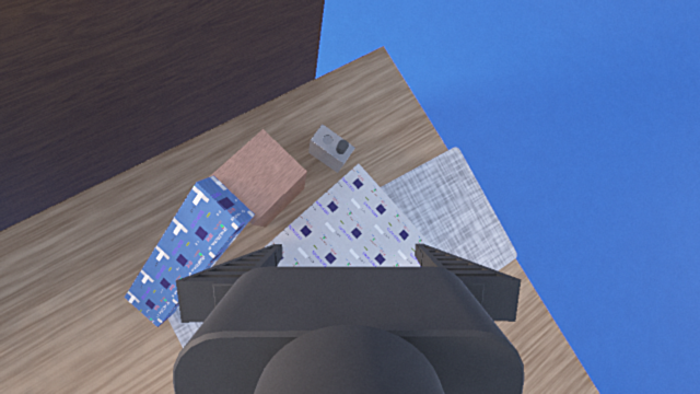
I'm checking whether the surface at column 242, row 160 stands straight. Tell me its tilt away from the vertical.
Approximately 90°
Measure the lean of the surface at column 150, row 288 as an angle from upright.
Approximately 52°
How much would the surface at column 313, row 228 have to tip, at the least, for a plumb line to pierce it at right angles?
Approximately 0°
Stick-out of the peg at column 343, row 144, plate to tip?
Approximately 0.023 metres
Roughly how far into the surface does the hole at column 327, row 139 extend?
Approximately 0.004 metres
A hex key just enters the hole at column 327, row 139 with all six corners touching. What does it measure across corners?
Approximately 0.016 metres
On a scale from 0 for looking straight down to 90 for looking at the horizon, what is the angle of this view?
Approximately 13°
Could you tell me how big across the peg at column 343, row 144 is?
Approximately 0.016 metres
